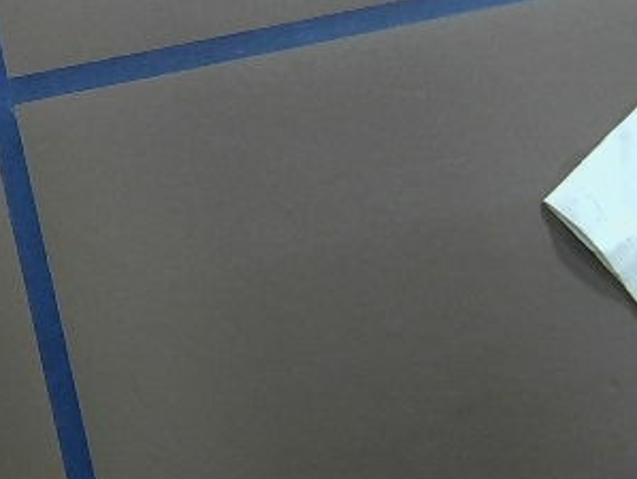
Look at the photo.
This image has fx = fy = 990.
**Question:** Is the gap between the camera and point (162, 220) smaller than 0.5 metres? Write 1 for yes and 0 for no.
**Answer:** 1

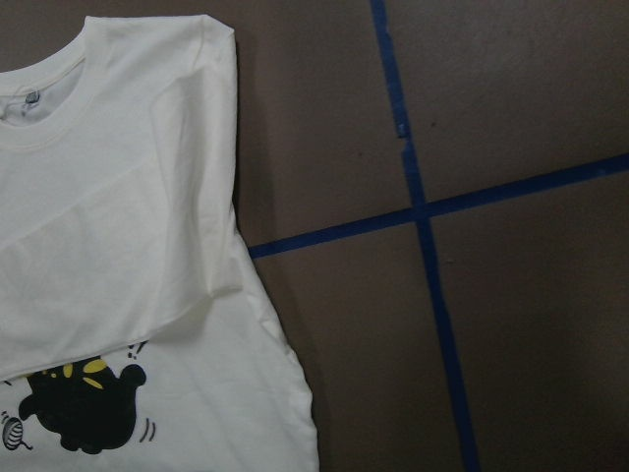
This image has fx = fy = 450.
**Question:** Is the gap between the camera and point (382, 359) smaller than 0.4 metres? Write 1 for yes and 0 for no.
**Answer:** 1

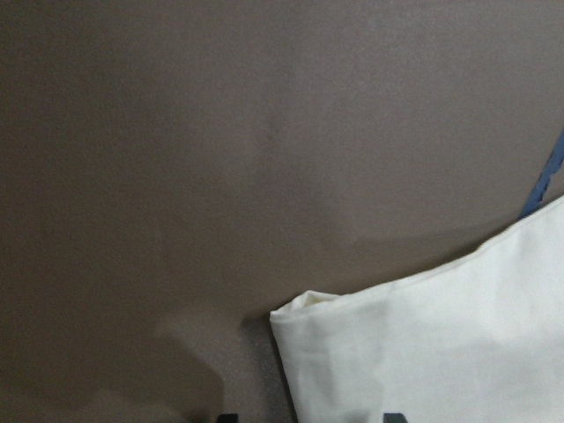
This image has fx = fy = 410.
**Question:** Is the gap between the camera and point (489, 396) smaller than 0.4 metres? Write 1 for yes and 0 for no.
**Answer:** 1

